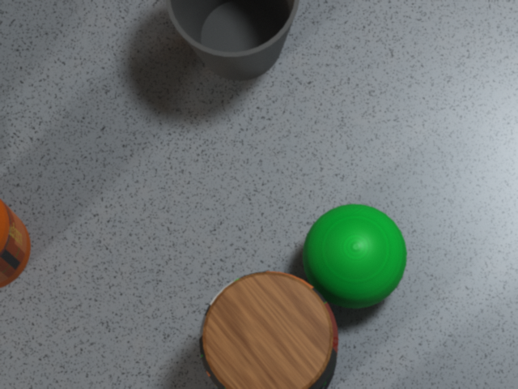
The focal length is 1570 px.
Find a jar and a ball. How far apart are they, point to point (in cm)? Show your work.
Jar: at (269, 335), depth ≈ 92.3 cm
Ball: at (354, 255), depth ≈ 96.8 cm
Gap across the image ≈ 7.0 cm
Depth gap = 96.8 - 92.3 = 4.5 cm
Total distance = √(gap across the image² + depth gap²) = √(7.0² + 4.5²) = 8.3 cm
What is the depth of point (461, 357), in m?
1.019
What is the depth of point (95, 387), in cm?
102.3
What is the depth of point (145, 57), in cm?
106.9
